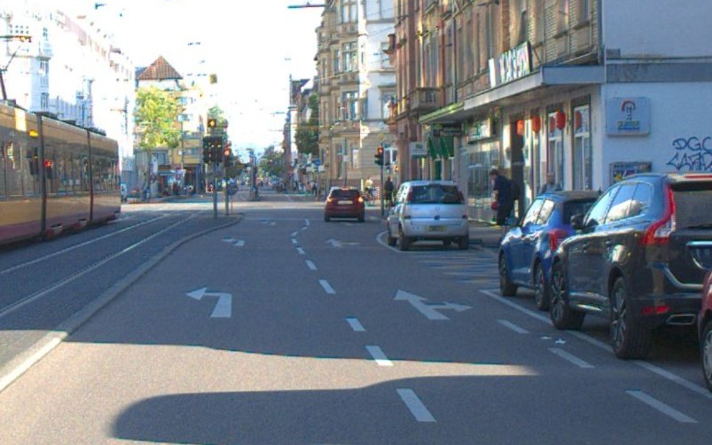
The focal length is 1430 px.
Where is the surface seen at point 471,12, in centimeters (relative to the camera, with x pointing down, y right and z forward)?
(-732, 422, 5266)

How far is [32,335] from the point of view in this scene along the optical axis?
50.4ft

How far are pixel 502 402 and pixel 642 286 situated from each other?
8.06 feet

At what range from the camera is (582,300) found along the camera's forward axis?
1533 cm

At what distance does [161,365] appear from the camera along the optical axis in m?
13.2

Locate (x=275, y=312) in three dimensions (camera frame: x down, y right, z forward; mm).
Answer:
(1127, -1061, 18784)

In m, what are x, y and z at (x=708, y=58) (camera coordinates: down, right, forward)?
(-3.59, 8.04, 33.21)

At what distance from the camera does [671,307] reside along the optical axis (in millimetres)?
12675

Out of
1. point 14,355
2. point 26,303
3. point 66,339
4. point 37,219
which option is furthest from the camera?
point 37,219

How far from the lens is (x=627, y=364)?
43.1ft

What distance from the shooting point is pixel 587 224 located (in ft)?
50.5

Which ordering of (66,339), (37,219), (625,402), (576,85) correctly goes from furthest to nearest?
1. (37,219)
2. (576,85)
3. (66,339)
4. (625,402)

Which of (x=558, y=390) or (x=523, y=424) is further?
(x=558, y=390)

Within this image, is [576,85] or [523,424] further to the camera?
[576,85]

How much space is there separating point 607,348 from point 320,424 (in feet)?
18.3

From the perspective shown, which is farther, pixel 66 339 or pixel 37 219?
pixel 37 219

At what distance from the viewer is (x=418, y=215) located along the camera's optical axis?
34.8m

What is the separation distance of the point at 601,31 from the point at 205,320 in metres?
18.3

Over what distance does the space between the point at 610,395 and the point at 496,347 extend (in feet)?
11.4

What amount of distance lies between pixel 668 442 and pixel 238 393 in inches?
143

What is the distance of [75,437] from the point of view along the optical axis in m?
9.47

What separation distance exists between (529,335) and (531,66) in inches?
840

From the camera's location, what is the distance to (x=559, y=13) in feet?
124
